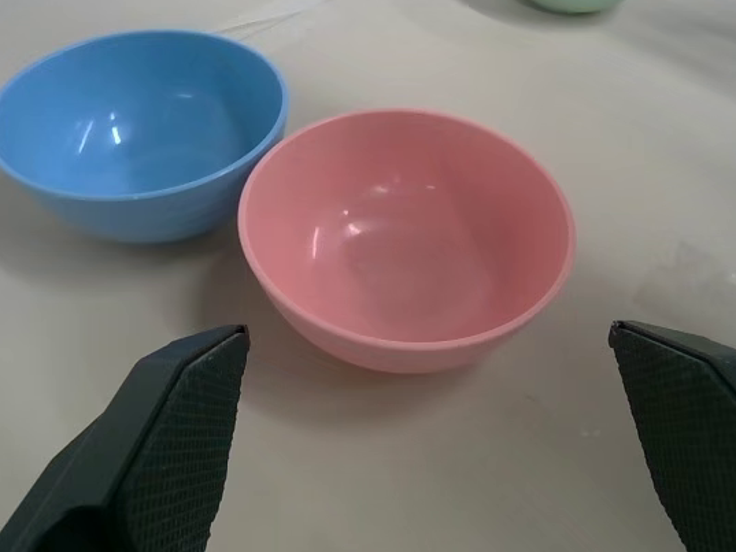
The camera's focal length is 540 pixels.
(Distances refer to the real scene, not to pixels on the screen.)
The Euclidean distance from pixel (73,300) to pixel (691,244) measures 30 cm.
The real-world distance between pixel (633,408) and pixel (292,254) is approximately 17 cm.
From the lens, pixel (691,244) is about 28 cm away.
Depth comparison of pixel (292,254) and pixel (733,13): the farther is pixel (733,13).
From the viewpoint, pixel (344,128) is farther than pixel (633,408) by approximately 16 cm.
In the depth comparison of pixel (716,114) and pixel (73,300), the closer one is pixel (73,300).
